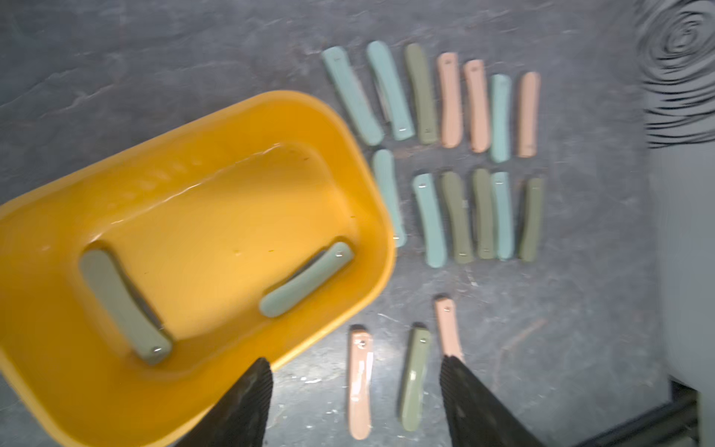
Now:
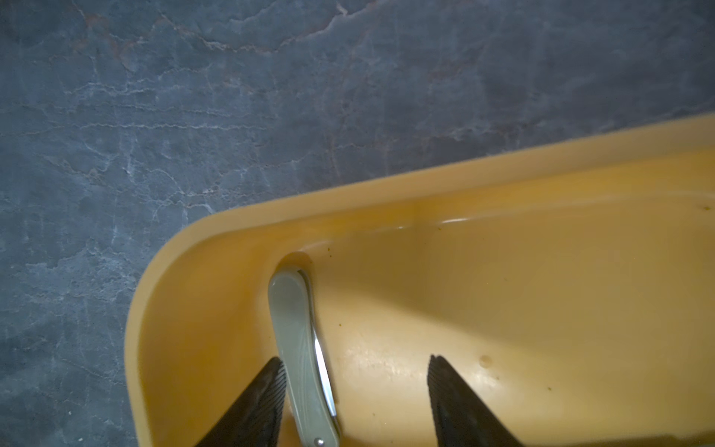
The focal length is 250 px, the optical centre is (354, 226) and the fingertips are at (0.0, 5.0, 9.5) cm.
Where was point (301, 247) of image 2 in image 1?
[92, 238]
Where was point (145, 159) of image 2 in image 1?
out of view
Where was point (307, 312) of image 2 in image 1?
[117, 273]
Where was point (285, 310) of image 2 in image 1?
[98, 277]
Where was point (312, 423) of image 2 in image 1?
[146, 341]
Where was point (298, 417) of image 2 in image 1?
[133, 342]
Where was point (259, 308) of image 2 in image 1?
[74, 284]
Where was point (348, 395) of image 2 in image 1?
[169, 315]
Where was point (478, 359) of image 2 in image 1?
[234, 252]
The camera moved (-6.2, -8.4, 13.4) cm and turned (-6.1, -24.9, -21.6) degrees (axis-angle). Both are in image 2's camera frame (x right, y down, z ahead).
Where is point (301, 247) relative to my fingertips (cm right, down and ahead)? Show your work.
Same point in image 1: (92, 238)
Lens distortion: small
Corrected for the turn = (92, 238) rotated by (6.1, 24.9, 21.6) degrees = (266, 155)
Shift in y = 155 − 247 = -92 px
Pixels from centre = 155 − 226 = -71 px
Depth = (focal length × move down − pixels from centre × move ahead) ÷ shift = (250 × (-8.4) − (-71) × 13.4) ÷ (-92) = (-2100 − (-951.4)) ÷ (-92) = -1148.6 ÷ (-92) = 12.5 cm
Right of the camera = (x − centre x) × depth ÷ focal length = (301 − 354) × 12.5 ÷ 250 = -2.6 cm
Down from the camera = (y − centre y) × depth ÷ focal length = (247 − 226) × 12.5 ÷ 250 = 1.1 cm
From the fingertips = (right, down, depth) − fingertips = (-2.6, 1.1, 12.5) − (0.0, 5.0, 9.5) = (-2.6, -3.9, 3.0) cm
Between the fingers? no
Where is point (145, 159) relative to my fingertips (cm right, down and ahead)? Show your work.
Same point in image 1: out of view, so can't triangulate
Estimated depth ≈ 15.0 cm
Right of the camera ≈ -12.6 cm
Down from the camera ≈ -3.8 cm
From the fingertips = (right, down, depth) − fingertips = (-12.6, -3.8, 15.0) − (0.0, 5.0, 9.5) = (-12.6, -8.8, 5.5) cm
Between the fingers? no
